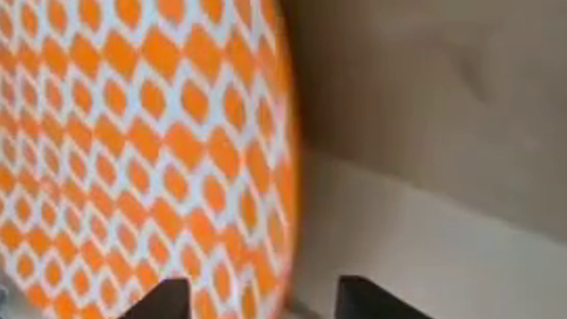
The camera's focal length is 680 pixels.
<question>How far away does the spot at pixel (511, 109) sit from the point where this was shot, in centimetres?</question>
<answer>11.3 centimetres.</answer>
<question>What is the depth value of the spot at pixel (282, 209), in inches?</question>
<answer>5.3 inches.</answer>
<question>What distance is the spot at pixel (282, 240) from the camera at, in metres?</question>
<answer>0.136 metres.</answer>
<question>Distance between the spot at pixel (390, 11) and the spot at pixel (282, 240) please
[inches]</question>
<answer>1.9 inches.</answer>
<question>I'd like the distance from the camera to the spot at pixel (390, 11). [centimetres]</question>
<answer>12.1 centimetres.</answer>
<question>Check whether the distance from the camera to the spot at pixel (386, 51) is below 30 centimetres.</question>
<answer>Yep.</answer>
